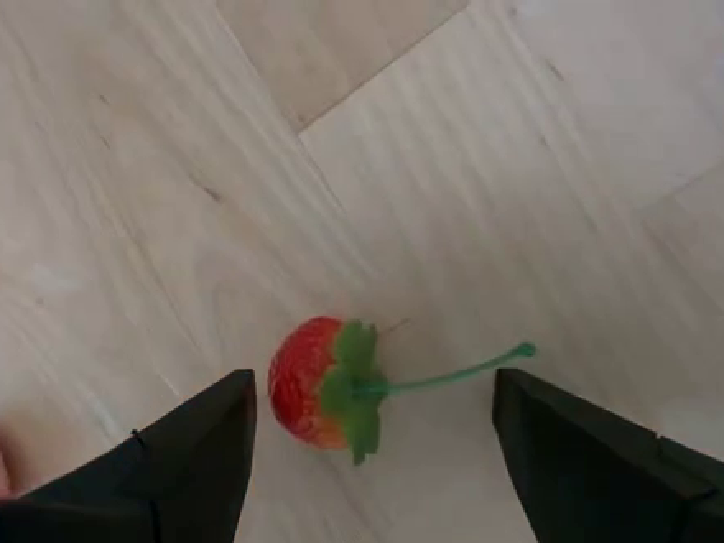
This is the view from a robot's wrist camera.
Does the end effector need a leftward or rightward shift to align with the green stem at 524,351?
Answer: The answer is right.
